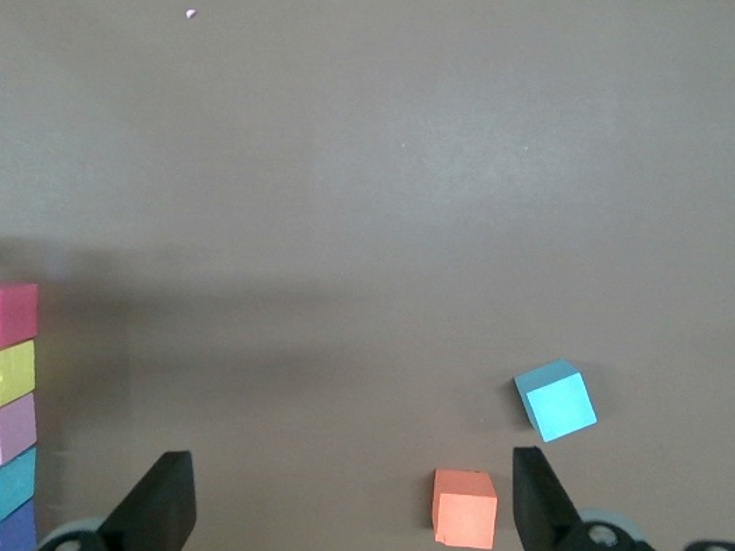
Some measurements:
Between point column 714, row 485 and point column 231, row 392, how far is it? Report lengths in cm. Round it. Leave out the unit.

58

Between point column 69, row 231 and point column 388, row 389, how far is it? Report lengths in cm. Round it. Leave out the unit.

40

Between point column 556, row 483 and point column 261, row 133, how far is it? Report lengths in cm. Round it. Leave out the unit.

54

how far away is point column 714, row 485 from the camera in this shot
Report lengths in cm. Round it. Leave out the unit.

63

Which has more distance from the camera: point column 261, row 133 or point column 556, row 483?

point column 261, row 133

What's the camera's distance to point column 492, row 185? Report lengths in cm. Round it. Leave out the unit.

60

